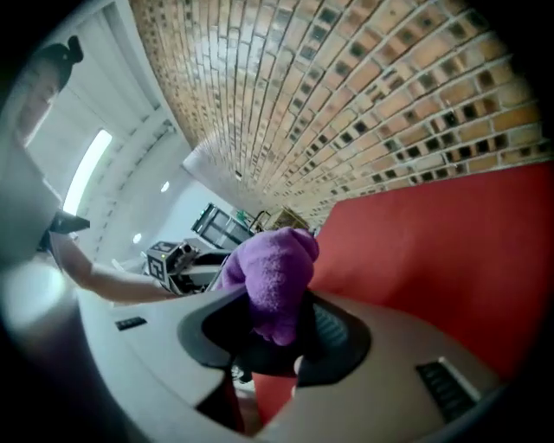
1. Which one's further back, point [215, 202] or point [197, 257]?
Point [215, 202]
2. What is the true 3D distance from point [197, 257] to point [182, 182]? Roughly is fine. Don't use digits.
Six hundred twenty-three centimetres
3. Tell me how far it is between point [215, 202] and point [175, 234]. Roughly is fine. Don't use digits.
Two hundred thirty-five centimetres
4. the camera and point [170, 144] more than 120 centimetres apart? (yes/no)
Yes
